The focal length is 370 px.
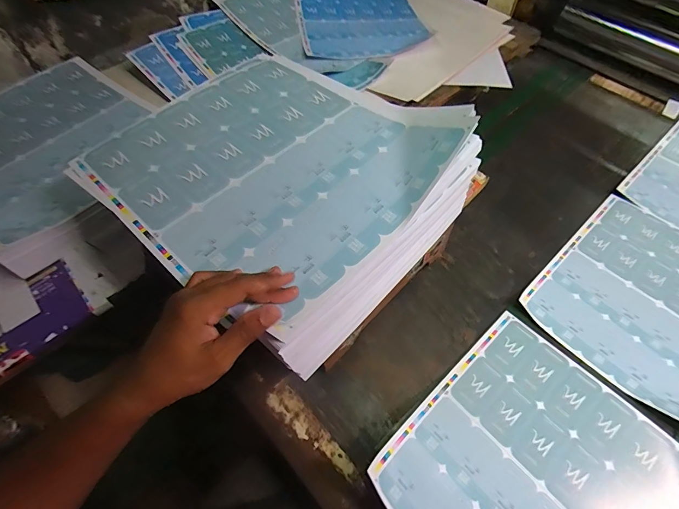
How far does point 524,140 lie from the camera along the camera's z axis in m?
0.879

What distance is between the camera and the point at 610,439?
541 millimetres

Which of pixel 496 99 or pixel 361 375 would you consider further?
pixel 496 99

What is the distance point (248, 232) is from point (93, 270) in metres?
0.354

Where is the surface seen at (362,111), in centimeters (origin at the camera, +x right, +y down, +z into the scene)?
(3.3, -20.4, 52.8)

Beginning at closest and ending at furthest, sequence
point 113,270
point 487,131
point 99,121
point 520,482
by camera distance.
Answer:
1. point 520,482
2. point 113,270
3. point 99,121
4. point 487,131

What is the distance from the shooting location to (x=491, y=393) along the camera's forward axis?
1.890ft

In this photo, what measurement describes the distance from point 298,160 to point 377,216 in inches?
5.26

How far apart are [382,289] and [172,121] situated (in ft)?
1.245

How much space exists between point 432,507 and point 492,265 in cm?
42.8

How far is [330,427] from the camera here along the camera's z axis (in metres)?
0.536

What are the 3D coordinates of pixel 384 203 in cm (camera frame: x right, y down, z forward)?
(5.2, -5.8, 42.2)

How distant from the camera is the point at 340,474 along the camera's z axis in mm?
505

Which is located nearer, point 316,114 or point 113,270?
point 316,114

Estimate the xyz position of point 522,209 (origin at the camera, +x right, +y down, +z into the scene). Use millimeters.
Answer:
(377, -93, 759)

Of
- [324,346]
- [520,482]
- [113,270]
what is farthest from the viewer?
[113,270]

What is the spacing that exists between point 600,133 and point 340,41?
0.690 m

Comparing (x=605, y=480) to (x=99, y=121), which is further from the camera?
(x=99, y=121)

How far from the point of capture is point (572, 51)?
1.187 metres

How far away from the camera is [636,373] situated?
59.2 cm

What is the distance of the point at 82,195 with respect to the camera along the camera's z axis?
0.591 m

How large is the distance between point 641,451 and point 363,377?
0.413 metres

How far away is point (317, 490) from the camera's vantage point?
503 millimetres
